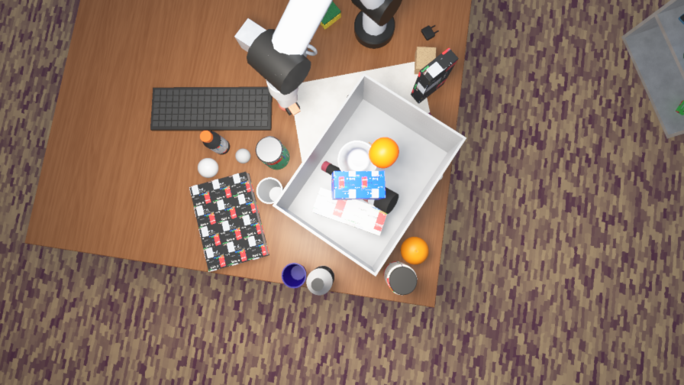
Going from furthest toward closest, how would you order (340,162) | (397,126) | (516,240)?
1. (516,240)
2. (397,126)
3. (340,162)

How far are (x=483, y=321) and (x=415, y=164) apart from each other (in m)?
1.131

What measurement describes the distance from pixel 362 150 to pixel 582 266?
1.472 meters

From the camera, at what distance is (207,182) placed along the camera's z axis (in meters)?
1.091

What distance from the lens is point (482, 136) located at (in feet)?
6.408

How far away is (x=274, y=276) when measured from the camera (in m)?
1.090

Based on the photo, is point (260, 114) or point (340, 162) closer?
point (340, 162)

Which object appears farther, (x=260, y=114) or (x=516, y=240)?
(x=516, y=240)

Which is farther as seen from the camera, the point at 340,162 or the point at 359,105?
the point at 359,105

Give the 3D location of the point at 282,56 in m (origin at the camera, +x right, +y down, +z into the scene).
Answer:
(-0.119, -0.270, 0.765)

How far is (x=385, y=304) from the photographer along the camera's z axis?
188.3cm

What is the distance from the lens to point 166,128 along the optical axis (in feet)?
3.720

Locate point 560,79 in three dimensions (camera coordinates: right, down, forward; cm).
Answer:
(111.6, -57.8, 197.0)

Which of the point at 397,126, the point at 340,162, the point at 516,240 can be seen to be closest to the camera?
the point at 340,162

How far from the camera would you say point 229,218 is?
1078 millimetres

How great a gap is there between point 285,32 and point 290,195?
0.422 m

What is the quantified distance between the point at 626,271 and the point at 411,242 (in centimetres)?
146.8

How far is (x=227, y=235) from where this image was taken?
3.522 ft

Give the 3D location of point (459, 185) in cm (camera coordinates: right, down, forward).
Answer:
(58.6, -3.6, 193.1)

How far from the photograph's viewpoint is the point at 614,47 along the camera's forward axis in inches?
77.82

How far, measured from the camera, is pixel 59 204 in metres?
1.136

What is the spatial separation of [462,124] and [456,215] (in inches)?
18.26

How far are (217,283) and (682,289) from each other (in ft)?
7.375
